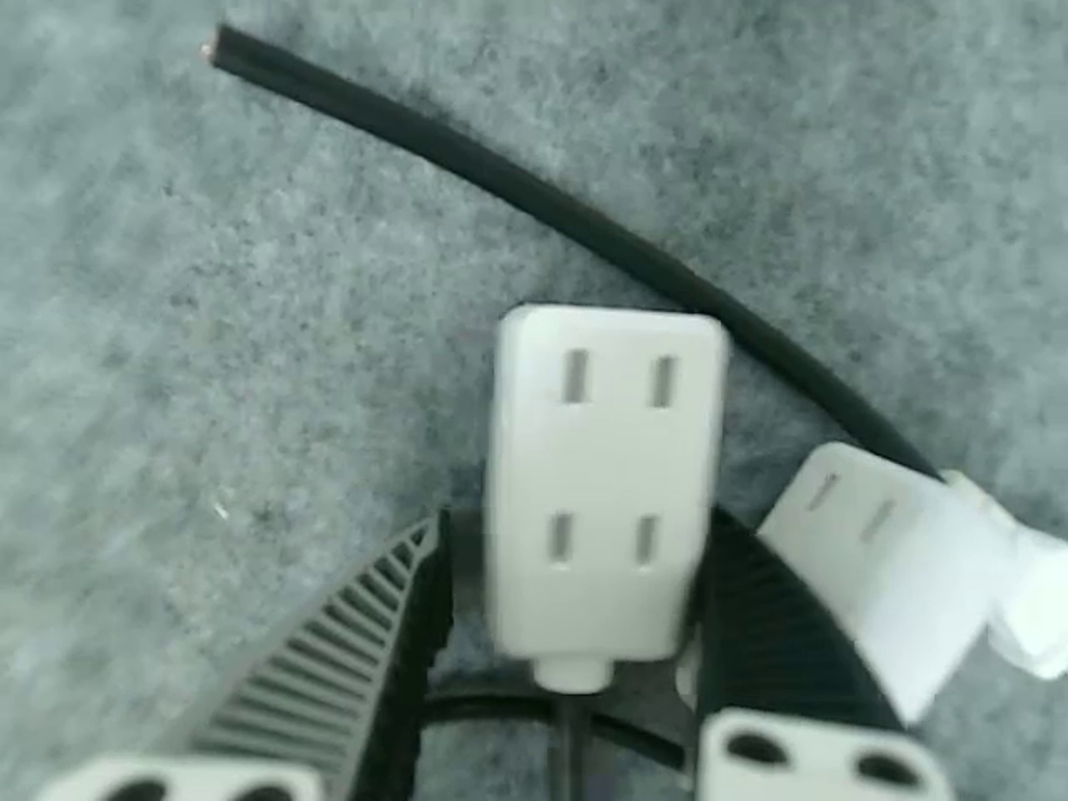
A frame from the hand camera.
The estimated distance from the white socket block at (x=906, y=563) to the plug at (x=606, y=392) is 4.8 cm.
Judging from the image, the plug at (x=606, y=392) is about 5.4 cm long.
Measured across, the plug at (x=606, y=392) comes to 3.0 cm.
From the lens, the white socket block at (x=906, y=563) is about 10.4 cm away.
